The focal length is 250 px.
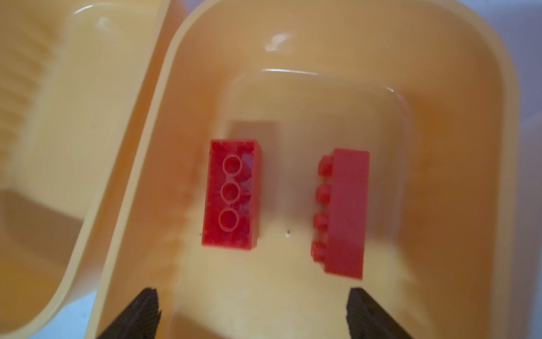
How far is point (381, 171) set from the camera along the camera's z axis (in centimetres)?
17.1

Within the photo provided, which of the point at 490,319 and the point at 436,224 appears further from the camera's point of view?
the point at 436,224

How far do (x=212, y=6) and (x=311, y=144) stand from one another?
0.332 feet

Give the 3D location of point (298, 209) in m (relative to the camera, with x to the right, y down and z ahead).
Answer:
(0.017, 0.025, 0.174)

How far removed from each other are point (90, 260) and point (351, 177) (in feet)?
0.478

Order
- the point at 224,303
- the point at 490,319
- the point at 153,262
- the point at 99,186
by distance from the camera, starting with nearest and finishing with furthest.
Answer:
the point at 490,319 < the point at 99,186 < the point at 153,262 < the point at 224,303

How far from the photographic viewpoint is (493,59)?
11.4 centimetres

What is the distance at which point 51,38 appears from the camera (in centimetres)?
20.9

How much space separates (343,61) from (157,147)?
12.8 cm

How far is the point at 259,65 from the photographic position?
18.2 cm

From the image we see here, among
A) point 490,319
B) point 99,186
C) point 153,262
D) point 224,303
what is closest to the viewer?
point 490,319

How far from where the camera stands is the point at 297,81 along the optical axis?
18.4 cm

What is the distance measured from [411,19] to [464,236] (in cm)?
9.9

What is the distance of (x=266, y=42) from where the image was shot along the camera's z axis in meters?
0.164

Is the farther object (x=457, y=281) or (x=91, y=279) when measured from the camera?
(x=91, y=279)

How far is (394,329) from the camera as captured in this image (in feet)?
0.251

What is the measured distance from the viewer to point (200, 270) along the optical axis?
0.574 ft

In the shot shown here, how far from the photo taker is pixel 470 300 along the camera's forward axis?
0.363 ft

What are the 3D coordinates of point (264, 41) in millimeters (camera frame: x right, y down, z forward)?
(-5, -79, 163)

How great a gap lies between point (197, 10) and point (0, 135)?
204 mm

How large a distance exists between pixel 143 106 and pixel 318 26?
0.361 feet

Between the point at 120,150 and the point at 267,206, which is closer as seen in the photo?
the point at 120,150

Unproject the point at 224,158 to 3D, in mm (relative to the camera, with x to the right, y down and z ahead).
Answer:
(-31, -7, 160)
